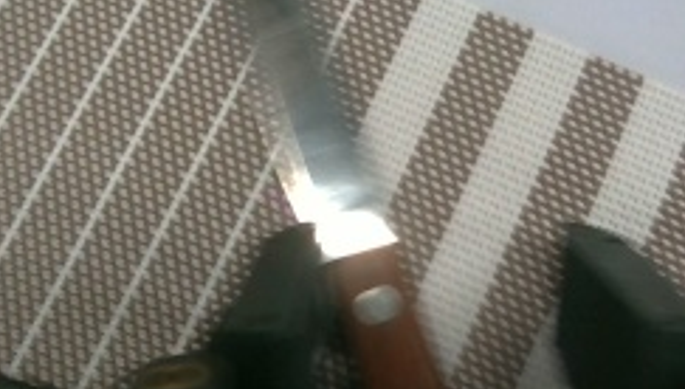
Determine whether the knife at (350, 269) is located at a distance greater than 0.04 m from the camera. Return a boolean.
true
Need depth of the spot at (542, 224) from the camera.
0.110 m
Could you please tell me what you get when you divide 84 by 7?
Dividing 84 by 7 gives 12.
Estimate how far the knife at (350, 269) lies from the spot at (336, 69) in the physical scene.
0.045 m
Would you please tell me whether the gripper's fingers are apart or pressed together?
They are apart.
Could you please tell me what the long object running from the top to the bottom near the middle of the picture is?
A knife
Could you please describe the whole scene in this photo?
A knife with a reddish-brown handle and a shiny metal blade is seen over a woven mat with brown and white stripes. Two dark gripper fingers reach in from the lower part of the picture, and a plain pale area shows in the top right corner. The picture is somewhat blurry.
Say whether the spot at (57, 35) is located less than 0.2 m from the camera that shot this. Return a boolean.
true
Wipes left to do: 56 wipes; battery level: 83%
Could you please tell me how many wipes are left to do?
There are 56 wipes left to do.
